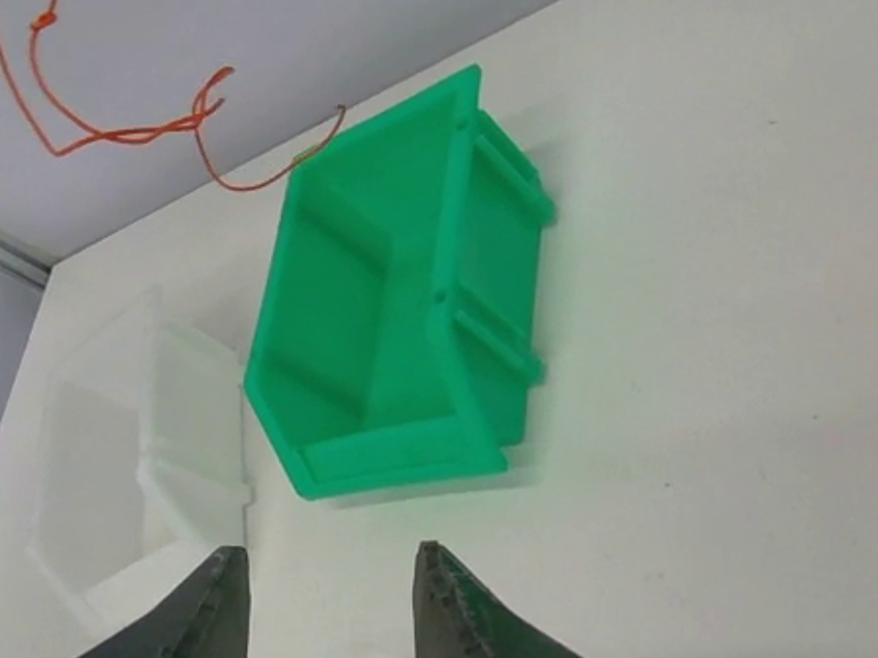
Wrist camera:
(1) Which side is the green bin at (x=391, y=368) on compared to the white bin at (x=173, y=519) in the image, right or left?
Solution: right
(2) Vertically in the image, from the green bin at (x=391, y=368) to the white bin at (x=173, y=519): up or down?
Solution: down
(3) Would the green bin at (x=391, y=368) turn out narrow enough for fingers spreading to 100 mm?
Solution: no
